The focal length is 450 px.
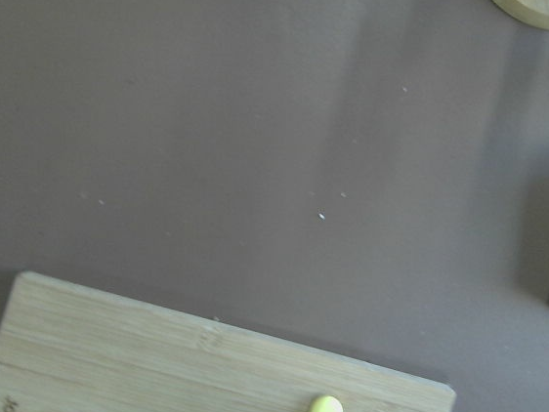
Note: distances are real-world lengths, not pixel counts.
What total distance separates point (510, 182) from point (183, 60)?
27.3 centimetres

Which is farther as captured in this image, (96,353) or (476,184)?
(476,184)

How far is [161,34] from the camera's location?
34.8 cm

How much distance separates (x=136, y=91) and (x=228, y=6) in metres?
0.097

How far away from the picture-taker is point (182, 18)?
350 millimetres

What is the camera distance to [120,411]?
1.049 feet

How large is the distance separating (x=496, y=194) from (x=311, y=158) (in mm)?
150

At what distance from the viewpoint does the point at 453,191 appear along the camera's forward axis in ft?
1.159

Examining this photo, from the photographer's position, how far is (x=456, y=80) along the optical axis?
0.357 metres

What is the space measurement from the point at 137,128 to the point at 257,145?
92 mm

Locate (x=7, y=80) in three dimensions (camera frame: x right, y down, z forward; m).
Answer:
(-0.201, -0.095, 0.342)

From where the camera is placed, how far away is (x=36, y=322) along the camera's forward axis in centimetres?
32.0

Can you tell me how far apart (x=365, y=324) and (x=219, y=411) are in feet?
0.410

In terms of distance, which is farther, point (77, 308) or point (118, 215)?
point (118, 215)

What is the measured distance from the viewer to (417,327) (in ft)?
1.141

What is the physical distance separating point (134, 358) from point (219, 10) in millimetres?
268

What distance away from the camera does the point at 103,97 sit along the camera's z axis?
13.58 inches

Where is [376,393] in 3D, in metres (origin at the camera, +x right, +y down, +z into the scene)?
(0.074, 0.137, 0.328)

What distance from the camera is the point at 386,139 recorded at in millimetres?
353

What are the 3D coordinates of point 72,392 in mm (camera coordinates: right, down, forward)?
(-142, 132, 319)
